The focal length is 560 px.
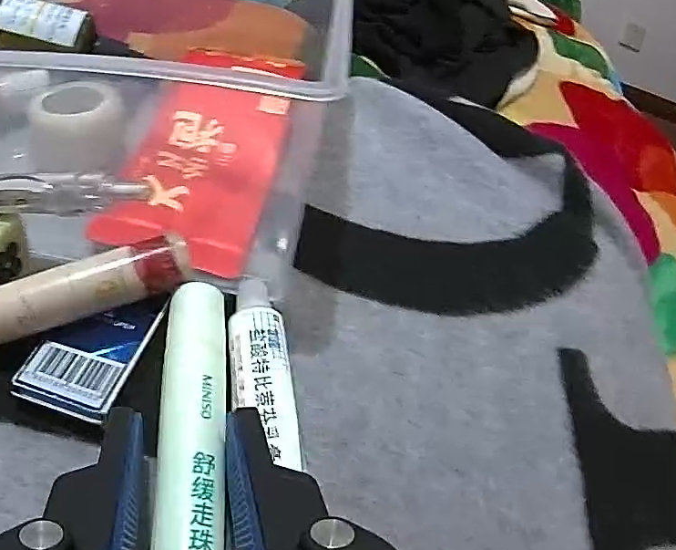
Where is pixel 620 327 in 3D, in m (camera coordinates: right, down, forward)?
(0.111, 0.019, 0.198)

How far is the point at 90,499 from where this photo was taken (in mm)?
80

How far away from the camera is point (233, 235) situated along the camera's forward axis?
156mm

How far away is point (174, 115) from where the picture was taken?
0.429 feet

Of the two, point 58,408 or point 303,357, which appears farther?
point 303,357

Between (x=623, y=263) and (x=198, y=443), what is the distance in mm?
196

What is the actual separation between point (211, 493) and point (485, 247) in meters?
0.146

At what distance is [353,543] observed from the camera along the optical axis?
0.077 meters

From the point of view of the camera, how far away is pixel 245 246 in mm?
159

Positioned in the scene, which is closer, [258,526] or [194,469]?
[258,526]

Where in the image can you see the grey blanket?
[462,341]

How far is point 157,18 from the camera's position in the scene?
0.257 metres

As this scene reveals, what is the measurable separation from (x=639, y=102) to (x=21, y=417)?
2186 millimetres

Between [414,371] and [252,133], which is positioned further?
[414,371]

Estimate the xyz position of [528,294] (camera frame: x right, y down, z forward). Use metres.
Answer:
(0.071, 0.006, 0.200)

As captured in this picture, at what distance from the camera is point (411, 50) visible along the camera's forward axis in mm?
592

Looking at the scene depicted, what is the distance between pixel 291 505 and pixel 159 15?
9.96 inches

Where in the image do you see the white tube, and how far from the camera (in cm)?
[266, 382], 13.4 cm

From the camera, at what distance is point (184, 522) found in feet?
0.331
